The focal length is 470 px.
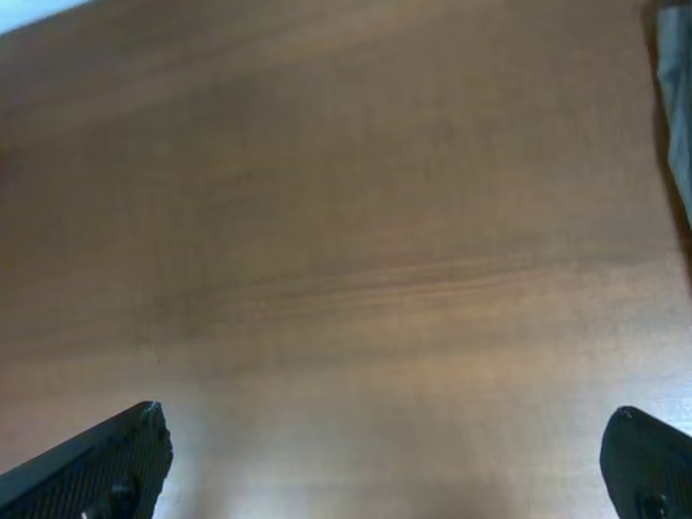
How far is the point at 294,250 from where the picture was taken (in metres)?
0.505

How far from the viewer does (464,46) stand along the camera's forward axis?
45.7cm

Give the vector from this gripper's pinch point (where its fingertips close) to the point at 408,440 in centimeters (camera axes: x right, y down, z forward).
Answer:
(5.5, 14.5, 36.4)

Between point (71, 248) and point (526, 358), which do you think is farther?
point (71, 248)

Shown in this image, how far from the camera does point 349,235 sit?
0.487 meters

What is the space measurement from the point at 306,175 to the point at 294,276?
0.108 meters

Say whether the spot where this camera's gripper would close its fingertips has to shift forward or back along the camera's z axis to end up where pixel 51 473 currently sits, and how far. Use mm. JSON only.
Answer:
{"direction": "back", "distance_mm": 27}

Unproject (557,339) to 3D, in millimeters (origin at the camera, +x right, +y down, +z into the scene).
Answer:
(197, 74, 419)

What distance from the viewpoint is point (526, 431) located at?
1.392 feet

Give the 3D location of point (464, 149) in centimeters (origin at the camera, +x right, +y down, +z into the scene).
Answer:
(11.8, -10.9, 45.3)

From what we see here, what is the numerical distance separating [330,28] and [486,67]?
0.569 ft

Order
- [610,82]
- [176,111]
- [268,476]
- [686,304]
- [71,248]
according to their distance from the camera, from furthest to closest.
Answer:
[71,248], [176,111], [268,476], [610,82], [686,304]

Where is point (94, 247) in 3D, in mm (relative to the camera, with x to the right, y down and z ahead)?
(-301, -15, 587)

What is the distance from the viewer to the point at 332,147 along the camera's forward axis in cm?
49.7

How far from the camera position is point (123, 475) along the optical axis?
0.273ft

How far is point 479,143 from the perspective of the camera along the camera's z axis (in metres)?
0.448

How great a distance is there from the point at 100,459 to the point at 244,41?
541 mm

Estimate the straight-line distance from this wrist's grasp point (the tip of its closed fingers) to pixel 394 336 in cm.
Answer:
37.8

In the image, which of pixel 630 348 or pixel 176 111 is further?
pixel 176 111

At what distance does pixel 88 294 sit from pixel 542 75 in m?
0.565

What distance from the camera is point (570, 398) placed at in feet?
1.357

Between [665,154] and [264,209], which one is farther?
[264,209]

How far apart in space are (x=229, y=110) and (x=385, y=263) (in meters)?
0.250

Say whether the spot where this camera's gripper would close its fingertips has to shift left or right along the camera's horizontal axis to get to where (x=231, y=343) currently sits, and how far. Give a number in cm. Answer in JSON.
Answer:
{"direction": "left", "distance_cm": 13.2}

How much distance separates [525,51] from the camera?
1.437 feet

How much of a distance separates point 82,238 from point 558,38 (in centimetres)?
57.8

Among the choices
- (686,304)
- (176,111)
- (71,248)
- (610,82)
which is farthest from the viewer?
(71,248)
